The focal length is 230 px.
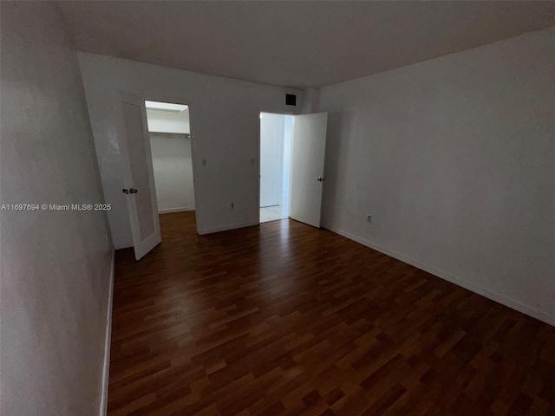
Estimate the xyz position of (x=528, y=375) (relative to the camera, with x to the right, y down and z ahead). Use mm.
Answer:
(1648, 1101, 1533)

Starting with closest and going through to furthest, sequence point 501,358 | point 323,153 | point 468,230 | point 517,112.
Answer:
1. point 501,358
2. point 517,112
3. point 468,230
4. point 323,153

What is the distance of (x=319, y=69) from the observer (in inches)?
116

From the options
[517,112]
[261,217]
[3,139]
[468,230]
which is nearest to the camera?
[3,139]

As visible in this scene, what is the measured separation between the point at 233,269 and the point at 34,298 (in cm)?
210

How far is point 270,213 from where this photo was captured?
5.05 meters

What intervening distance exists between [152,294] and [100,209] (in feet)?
3.47

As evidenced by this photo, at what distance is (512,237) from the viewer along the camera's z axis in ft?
7.09

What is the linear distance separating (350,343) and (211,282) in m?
1.46

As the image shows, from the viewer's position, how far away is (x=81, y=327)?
1.11 m

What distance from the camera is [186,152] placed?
16.3 feet

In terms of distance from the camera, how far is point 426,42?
7.05ft

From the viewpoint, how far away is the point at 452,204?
2.53m

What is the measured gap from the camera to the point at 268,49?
2.40 metres

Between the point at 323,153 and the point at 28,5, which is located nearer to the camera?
the point at 28,5

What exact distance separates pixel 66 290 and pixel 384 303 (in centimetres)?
231

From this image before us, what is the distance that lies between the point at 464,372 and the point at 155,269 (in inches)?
114

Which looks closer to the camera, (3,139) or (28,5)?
(3,139)

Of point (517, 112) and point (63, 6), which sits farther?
point (517, 112)

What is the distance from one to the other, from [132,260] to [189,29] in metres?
2.57

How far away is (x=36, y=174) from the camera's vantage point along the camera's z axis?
85 centimetres

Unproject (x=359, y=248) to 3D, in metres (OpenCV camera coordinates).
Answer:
(1.20, 0.59, 3.41)

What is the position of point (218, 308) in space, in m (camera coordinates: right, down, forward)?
(-0.53, 0.89, 2.07)
